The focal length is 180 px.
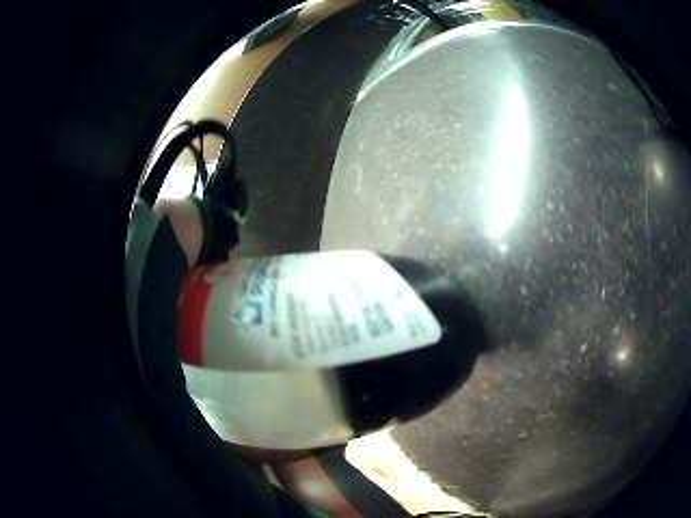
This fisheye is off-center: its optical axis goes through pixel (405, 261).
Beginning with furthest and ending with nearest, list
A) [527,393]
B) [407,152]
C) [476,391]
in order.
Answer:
1. [407,152]
2. [476,391]
3. [527,393]

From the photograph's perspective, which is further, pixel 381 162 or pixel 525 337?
pixel 381 162

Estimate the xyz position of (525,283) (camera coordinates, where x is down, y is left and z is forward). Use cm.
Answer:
(1.0, -5.3, 6.6)

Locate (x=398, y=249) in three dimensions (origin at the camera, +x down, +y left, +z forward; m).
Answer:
(-0.009, 0.005, 0.128)

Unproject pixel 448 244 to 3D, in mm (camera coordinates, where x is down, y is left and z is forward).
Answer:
(-9, -24, 97)

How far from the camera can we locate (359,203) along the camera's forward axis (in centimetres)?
17.0

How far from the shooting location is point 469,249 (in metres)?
0.087

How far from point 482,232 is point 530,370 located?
7.3 centimetres

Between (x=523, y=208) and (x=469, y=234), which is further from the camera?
(x=469, y=234)

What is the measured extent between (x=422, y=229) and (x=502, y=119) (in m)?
0.082

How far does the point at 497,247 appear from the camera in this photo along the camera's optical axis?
76mm

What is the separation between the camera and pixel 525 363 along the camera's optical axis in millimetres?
62

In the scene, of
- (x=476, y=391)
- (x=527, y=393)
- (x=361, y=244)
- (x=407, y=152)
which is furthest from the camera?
(x=361, y=244)

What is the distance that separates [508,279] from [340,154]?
0.264m

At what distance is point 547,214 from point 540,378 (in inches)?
2.97

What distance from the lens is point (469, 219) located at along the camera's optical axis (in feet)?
0.282

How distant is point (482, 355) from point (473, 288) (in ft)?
0.126

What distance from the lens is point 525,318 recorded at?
65 mm

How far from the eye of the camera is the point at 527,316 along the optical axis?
0.211 feet

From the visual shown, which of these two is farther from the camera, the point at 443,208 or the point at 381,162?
the point at 381,162

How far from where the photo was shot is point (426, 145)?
10.3cm

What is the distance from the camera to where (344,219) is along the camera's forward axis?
201 mm
